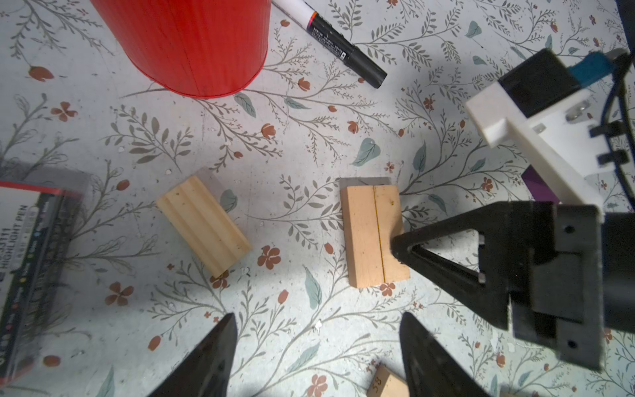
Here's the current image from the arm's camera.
- Seen in the photo, is the purple block at (537, 187) positioned left or right of the grooved block at (202, 227)?
- right
- If the robot picked up the purple block at (537, 187) and carried it to the grooved block at (202, 227), would that object end up farther from the camera or closer to it than where it started?
- closer
